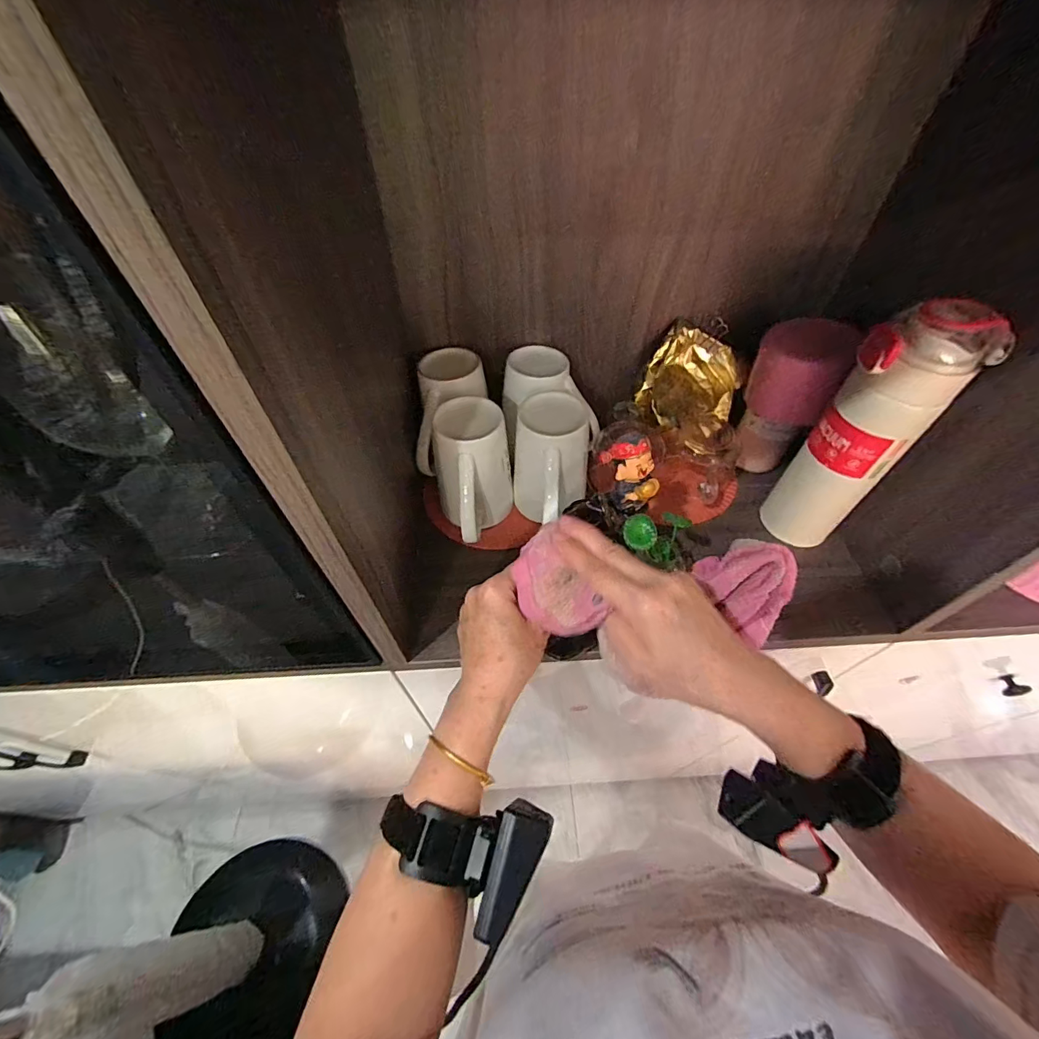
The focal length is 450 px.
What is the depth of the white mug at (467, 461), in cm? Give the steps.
Opposite edges: (458, 398), (477, 542)
Physical span ≈ 13.7 cm
Apparent span = √((477 - 458)² + (542 - 398)²) = 145 px
Distance = focal length · physical span / apparent span = 450 · 13.7 / 145 = 42.5 cm
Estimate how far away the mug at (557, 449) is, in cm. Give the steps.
Opposite edges: (554, 390), (545, 523)
Physical span ≈ 12.8 cm
Apparent span = √((554 - 545)² + (523 - 390)²) = 133 px
Distance = focal length · physical span / apparent span = 450 · 12.8 / 133 = 43.3 cm
